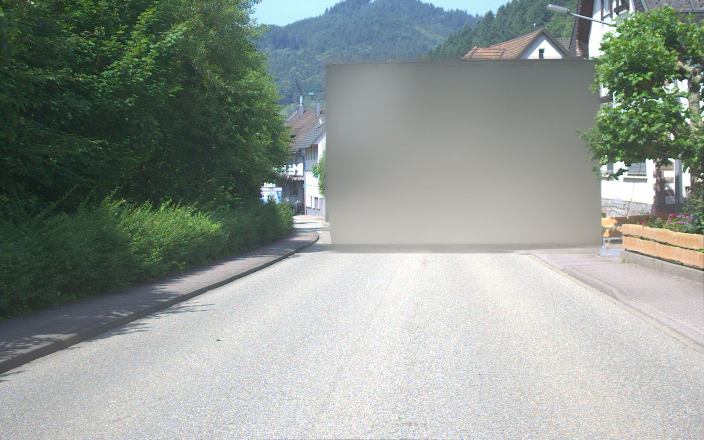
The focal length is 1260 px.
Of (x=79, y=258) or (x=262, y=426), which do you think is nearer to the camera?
(x=262, y=426)

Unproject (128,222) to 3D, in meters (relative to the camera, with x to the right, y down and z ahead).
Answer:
(-3.85, 0.11, 21.83)

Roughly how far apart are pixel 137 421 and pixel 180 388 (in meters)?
1.65

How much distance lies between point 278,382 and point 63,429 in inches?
93.3

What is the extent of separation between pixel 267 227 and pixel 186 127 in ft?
13.4

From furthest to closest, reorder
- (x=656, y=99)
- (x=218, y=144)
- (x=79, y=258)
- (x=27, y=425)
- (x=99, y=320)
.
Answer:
(x=218, y=144), (x=656, y=99), (x=79, y=258), (x=99, y=320), (x=27, y=425)

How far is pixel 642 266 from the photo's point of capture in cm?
2561

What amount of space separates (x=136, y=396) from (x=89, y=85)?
20993 millimetres

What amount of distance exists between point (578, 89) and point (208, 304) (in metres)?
61.6

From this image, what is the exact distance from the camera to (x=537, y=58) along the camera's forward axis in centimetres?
7870

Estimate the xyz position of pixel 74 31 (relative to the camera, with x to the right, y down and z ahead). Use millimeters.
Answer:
(-6606, -4375, 30112)

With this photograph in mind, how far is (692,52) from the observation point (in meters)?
32.9

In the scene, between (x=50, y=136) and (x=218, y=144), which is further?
(x=218, y=144)

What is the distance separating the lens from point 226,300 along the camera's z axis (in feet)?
70.4

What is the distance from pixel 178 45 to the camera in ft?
102

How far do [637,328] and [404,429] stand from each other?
24.4ft

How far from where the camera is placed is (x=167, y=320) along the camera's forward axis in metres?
18.0

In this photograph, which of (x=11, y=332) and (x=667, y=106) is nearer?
(x=11, y=332)

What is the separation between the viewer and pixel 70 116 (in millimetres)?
27832

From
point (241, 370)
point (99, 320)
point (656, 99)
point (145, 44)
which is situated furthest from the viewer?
point (656, 99)

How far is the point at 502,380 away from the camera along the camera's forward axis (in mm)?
10992

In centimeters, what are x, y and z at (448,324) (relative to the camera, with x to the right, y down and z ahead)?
(123, 136, 1570)

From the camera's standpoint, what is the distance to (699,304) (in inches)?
704
